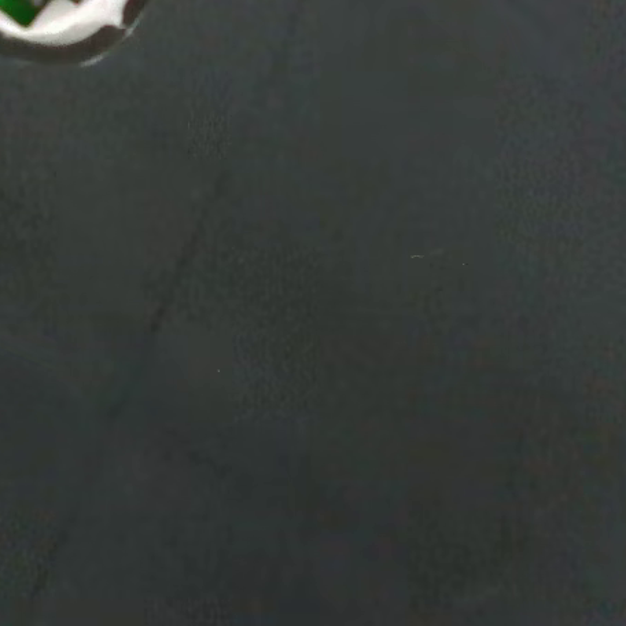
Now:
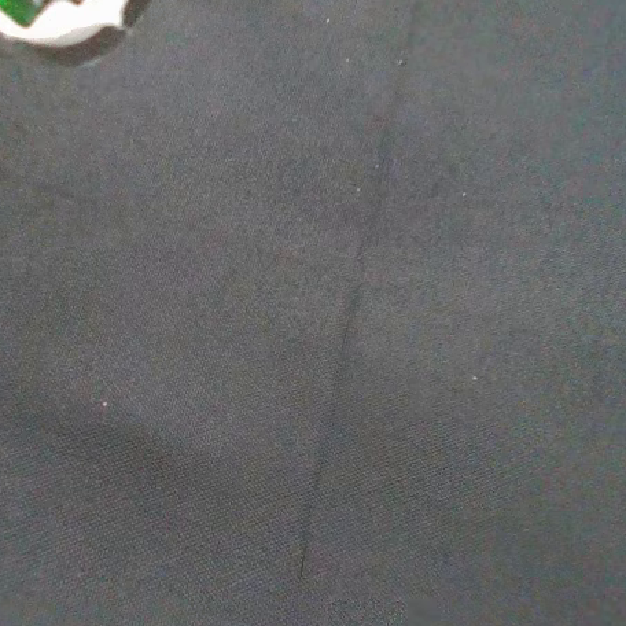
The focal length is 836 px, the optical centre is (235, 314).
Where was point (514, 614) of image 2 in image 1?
[209, 503]
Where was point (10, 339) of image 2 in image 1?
out of view
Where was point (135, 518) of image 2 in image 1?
[9, 403]
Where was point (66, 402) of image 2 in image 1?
out of view
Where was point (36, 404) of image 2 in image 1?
out of view
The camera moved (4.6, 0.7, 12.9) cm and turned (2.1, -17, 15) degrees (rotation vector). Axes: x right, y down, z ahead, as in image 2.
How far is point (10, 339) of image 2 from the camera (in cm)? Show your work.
In image 1: out of view, so can't triangulate
Depth by eye ≈ 20.3 cm
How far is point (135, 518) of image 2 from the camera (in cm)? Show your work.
In image 1: (9, 403)
Lens distortion: small
With the camera's turn undone = (9, 403) rotated by (-2.1, 17, -15) degrees = (293, 453)
Disparity in x = 293 - 135 = 158 px
Pixels from centre = 293 - 235 = 58 px
Depth = (focal length × move right - pixels from centre × move ahead) / disparity = (836 × 4.6 - 58 × 12.9) / 158 = (3845.6 - 748.2) / 158 = 3097.4 / 158 = 19.6 cm
